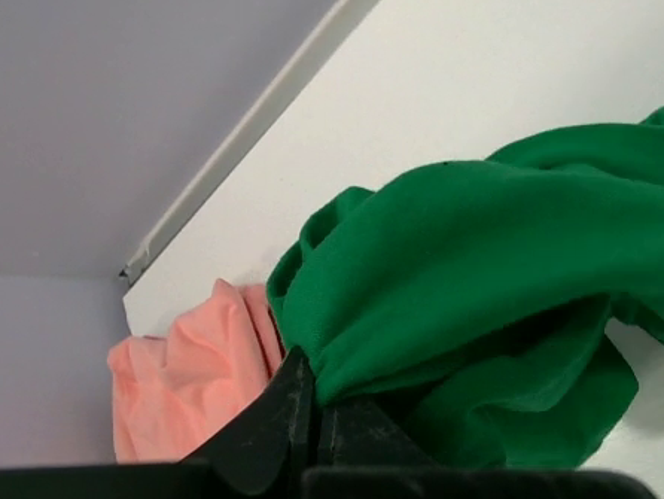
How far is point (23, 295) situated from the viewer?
65.3 cm

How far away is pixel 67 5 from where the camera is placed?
1.368ft

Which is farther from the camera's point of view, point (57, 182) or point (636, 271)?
point (57, 182)

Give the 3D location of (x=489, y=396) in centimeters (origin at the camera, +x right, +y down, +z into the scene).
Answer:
(3.6, 3.4, 13.0)

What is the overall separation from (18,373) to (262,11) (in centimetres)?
43.4

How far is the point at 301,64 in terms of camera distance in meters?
0.52

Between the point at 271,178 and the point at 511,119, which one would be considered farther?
the point at 271,178

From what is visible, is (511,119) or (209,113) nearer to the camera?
(511,119)

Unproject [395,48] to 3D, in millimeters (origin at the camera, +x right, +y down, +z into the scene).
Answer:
(47, -148, 439)

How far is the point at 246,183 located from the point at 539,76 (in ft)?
0.94

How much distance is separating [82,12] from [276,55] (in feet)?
0.53

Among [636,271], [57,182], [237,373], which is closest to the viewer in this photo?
[636,271]

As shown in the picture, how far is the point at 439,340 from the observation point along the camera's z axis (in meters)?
0.12

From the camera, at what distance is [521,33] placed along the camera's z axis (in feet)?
1.21

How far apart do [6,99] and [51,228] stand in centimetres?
18.4

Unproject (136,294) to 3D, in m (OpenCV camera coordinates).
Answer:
(-0.226, 0.052, 0.680)

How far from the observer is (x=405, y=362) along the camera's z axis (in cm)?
11.4

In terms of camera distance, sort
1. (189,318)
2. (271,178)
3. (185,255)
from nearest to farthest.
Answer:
1. (189,318)
2. (271,178)
3. (185,255)

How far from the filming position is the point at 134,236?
0.68m

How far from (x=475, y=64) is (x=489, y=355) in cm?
29.9

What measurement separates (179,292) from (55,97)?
22.4cm

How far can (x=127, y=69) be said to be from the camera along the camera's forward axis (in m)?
0.48

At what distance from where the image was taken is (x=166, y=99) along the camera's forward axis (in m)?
0.52
